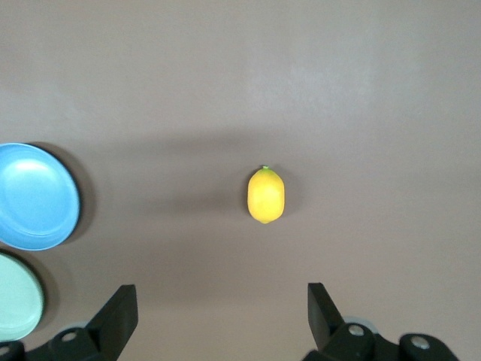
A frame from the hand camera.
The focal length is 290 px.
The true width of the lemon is 6.0 cm.
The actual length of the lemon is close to 9.1 cm.
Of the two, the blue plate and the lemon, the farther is the blue plate.
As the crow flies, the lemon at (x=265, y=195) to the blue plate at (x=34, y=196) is 42.4 cm.
